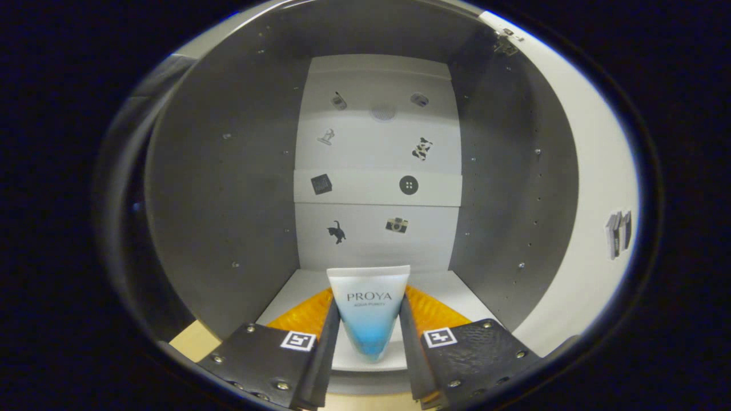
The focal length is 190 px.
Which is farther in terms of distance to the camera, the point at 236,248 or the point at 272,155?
the point at 272,155

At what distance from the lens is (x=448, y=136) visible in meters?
0.37

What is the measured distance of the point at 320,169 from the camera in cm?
37.1

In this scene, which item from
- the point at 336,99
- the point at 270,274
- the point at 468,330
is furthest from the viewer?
the point at 336,99

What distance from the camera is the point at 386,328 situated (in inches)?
4.56

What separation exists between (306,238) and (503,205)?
37.7cm

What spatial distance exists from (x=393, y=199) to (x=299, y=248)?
9.25 inches

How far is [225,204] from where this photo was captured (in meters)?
0.16

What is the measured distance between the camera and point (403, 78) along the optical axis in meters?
0.35

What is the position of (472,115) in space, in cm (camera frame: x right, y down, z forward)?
(21.4, -23.5, 29.7)

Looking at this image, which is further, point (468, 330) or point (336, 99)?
point (336, 99)

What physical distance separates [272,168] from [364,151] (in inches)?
7.48

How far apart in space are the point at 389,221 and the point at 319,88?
0.41 meters

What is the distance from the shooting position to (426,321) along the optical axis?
0.09 meters

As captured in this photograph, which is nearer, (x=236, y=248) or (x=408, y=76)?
(x=236, y=248)

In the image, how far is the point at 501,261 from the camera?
0.731 ft

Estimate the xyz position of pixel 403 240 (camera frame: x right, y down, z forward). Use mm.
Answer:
(73, 68, 390)

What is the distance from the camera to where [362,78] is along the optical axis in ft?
1.14

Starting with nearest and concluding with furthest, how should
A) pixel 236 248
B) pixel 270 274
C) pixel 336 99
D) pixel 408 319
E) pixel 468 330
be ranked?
1. pixel 468 330
2. pixel 408 319
3. pixel 236 248
4. pixel 270 274
5. pixel 336 99

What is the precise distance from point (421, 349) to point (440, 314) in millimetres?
37

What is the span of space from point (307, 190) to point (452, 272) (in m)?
0.38

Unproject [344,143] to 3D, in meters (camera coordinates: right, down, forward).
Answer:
(-0.053, -0.169, 0.369)

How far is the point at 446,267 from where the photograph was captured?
40.2 centimetres
